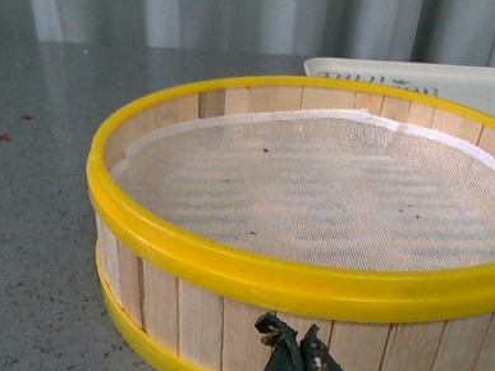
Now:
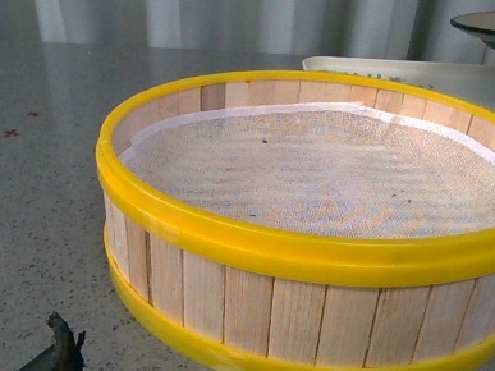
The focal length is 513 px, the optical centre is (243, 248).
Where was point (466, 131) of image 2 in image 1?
[476, 141]
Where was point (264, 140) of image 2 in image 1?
[265, 149]
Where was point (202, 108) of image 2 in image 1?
[201, 115]
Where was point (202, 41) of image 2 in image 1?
[202, 41]
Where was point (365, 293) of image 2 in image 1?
[374, 328]
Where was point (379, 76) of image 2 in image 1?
[382, 78]
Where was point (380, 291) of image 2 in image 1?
[391, 326]
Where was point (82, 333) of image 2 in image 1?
[71, 360]
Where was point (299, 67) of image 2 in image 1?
[301, 69]
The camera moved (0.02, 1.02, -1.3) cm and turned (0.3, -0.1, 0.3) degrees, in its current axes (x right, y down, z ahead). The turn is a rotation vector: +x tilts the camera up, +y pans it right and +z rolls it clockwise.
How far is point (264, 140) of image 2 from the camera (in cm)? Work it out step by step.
In image 1: (265, 149)
Lens distortion: small
With the camera's turn undone = (265, 149) rotated by (-0.3, 0.1, -0.3) degrees = (265, 152)
Disparity in y = 152 - 140 = 12 px
Pixels from centre = 152 - 248 = -96 px
Depth = (focal length * move down - pixels from centre * move ahead) / disparity = (513 * 1.02 - (-96) * (-1.3)) / 12 = (523.26 - 124.8) / 12 = 398.46 / 12 = 33.2 cm
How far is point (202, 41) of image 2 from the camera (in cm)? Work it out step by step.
In image 1: (202, 41)
Lens distortion: small
With the camera's turn undone = (202, 41) rotated by (-0.3, 0.1, -0.3) degrees = (202, 44)
Disparity in y = 44 - 41 = 3 px, too small to triangulate
Depth by eye: about 70.2 cm
